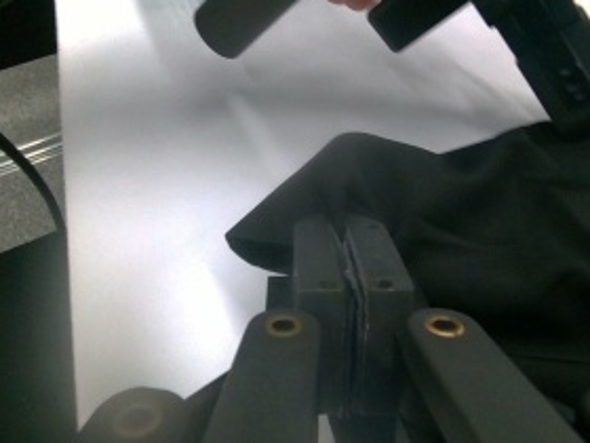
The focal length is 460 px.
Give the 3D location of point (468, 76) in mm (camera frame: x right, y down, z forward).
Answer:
(75, -62, 198)

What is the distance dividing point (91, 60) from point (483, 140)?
18.9cm

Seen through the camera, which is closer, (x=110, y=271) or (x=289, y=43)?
(x=110, y=271)

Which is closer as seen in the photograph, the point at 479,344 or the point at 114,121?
the point at 479,344

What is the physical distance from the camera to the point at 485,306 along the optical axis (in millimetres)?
114

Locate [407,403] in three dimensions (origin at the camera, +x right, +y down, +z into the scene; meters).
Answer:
(0.018, 0.029, 0.072)

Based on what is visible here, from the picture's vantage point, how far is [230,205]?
16.8 centimetres

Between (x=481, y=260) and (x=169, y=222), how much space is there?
10.6cm

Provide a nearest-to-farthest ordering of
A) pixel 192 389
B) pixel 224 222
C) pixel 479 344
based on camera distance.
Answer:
pixel 479 344 < pixel 192 389 < pixel 224 222

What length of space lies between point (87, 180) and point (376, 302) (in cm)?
14.5

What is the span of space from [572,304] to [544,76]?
0.08 meters

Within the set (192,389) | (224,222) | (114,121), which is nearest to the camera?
(192,389)

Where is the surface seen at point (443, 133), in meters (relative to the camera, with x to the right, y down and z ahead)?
(0.058, -0.034, 0.180)

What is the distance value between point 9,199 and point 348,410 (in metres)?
1.26

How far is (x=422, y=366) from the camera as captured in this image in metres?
0.06

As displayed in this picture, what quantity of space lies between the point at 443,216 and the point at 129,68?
0.17 m

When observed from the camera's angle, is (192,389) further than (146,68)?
No

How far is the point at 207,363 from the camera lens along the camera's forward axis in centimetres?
13.5

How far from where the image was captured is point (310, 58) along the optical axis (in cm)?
21.5

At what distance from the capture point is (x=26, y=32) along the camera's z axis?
1.26m

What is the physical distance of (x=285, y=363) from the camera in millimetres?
63

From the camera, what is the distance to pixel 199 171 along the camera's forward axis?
0.589 ft

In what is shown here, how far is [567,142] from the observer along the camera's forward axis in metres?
0.16
